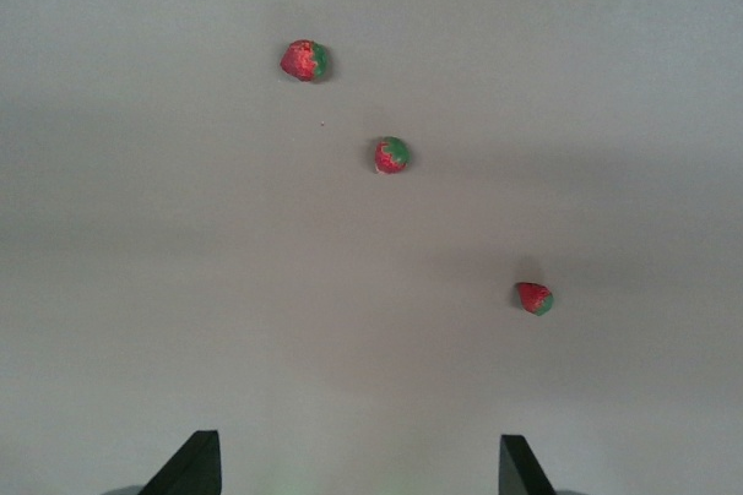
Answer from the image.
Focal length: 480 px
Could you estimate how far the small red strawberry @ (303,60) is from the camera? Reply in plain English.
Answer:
0.385 m.
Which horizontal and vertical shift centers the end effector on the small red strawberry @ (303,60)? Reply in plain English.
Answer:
Shift 0.062 m to the left and 0.204 m up.
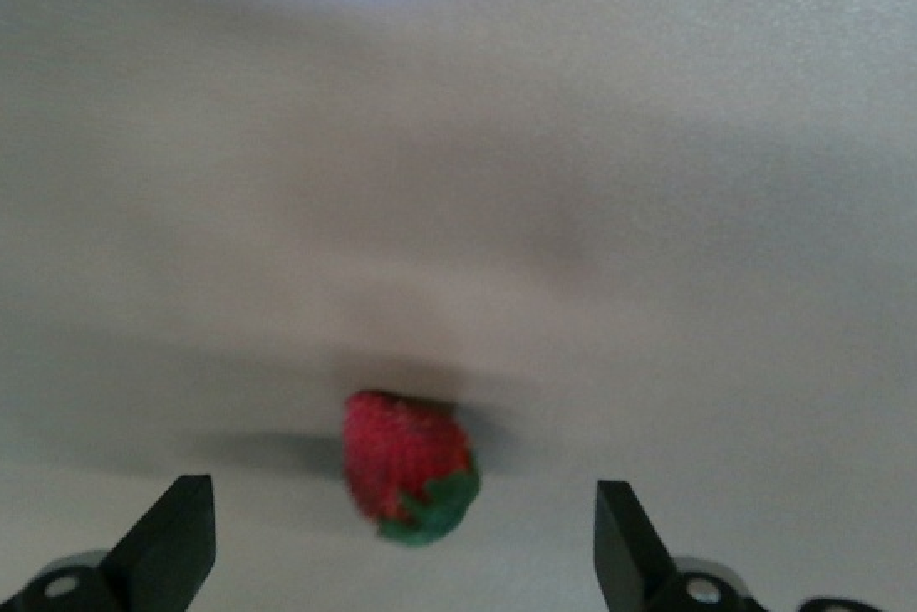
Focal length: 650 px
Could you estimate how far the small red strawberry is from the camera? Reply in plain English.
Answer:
0.156 m.
